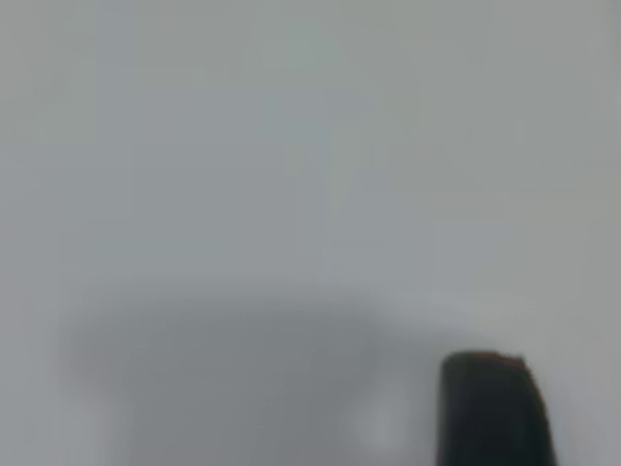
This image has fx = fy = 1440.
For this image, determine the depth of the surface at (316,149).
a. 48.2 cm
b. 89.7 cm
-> a.
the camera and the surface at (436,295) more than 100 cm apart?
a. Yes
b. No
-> b.
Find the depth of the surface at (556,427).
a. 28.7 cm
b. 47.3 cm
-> b.
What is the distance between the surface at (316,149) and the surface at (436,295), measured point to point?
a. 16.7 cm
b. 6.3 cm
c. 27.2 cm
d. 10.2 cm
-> b.
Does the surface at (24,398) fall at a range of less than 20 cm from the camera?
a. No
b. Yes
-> a.
